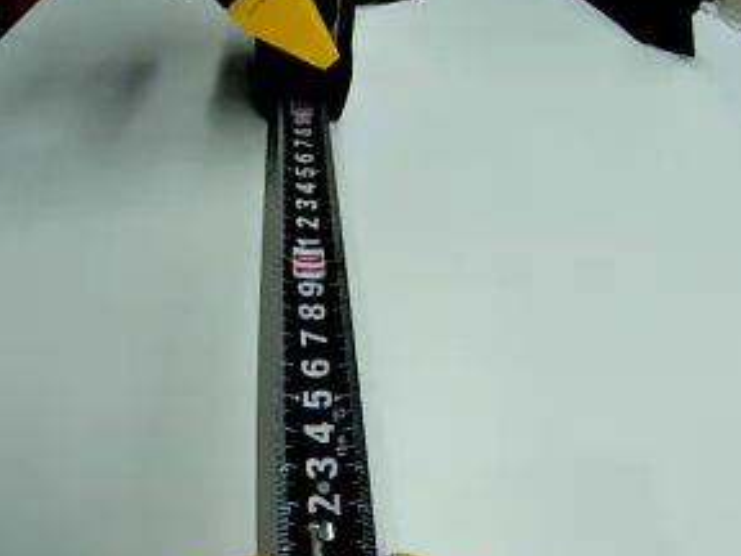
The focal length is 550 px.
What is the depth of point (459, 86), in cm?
29.1
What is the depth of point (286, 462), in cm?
12.7
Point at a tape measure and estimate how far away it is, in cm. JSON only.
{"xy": [322, 482], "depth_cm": 12.4}
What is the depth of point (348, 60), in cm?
24.0
